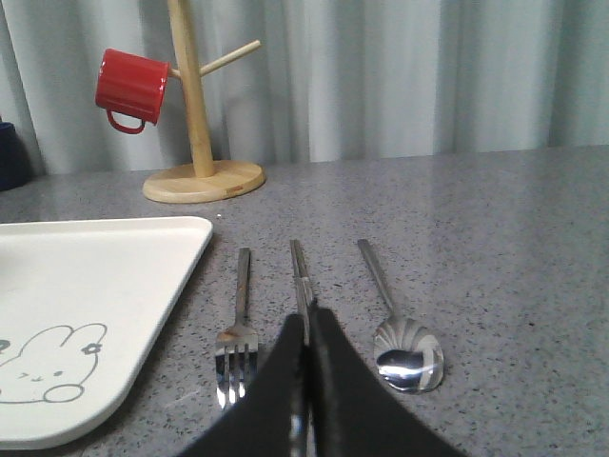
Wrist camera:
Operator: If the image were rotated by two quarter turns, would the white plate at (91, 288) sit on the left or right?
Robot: right
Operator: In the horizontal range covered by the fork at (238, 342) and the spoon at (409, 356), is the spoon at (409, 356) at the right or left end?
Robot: right
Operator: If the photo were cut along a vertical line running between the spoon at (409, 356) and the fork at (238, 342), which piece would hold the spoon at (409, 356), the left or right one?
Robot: right
